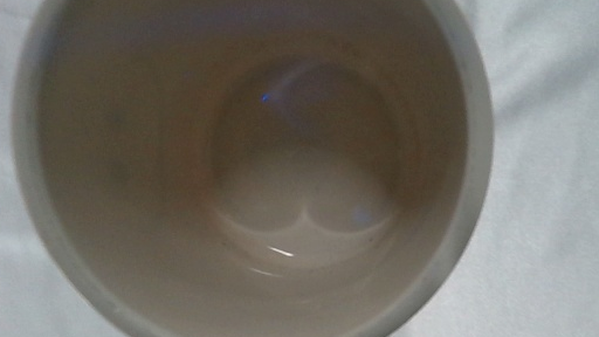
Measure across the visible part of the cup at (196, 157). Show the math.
True span ≈ 13.4 cm
Endpoints: (15, 157), (490, 157)
Span in the image = 490 − 15 = 475 px
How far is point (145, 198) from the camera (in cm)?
12.6
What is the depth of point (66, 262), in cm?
9.5
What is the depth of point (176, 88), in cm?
13.8
